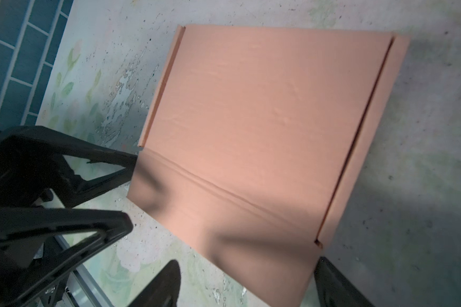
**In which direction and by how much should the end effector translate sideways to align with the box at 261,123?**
0.4 in to the right

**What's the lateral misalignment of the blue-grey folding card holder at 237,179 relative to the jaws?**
Not in view

